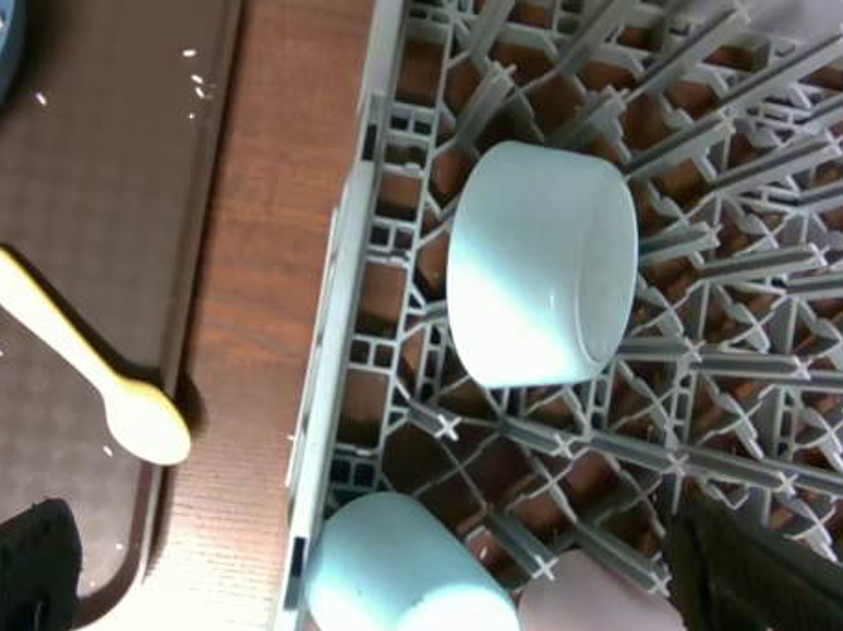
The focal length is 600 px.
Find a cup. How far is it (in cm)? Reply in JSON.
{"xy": [541, 273], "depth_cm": 23.5}
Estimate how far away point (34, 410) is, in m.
0.332
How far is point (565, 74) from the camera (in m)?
0.350
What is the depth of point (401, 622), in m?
0.216
